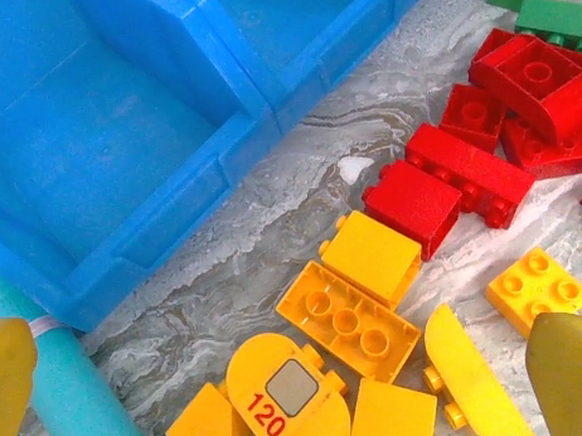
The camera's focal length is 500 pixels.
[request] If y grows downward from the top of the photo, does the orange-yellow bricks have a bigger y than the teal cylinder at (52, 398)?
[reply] No
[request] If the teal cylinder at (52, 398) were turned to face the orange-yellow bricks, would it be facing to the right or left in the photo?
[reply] Right
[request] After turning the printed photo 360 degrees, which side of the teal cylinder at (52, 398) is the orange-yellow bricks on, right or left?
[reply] Right
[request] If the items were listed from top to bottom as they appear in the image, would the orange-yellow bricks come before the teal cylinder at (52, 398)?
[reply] Yes
